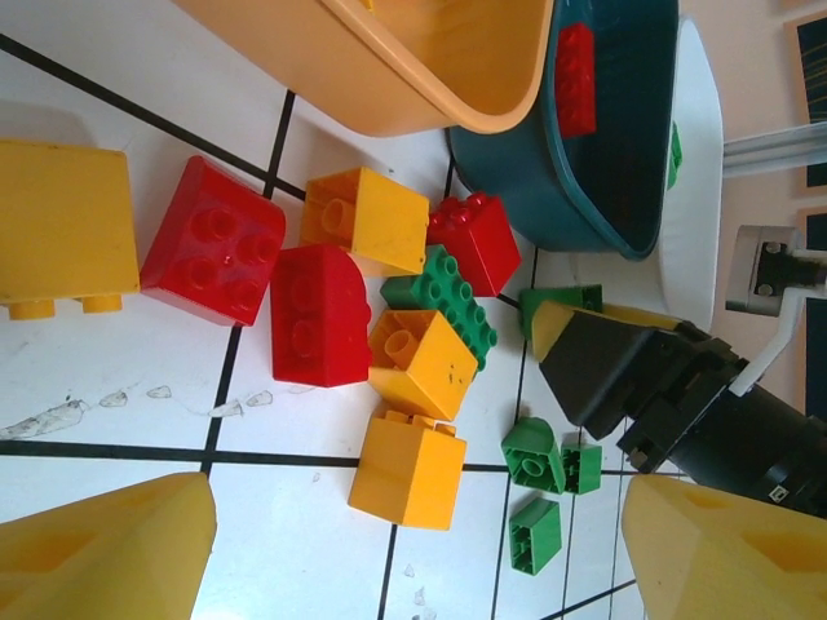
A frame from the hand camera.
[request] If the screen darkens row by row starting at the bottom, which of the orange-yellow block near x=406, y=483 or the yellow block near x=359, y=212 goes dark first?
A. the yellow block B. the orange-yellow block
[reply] B
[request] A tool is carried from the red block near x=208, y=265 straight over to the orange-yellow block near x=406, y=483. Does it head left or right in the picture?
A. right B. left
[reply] A
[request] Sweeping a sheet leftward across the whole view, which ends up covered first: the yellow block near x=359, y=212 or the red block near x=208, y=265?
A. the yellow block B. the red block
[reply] A
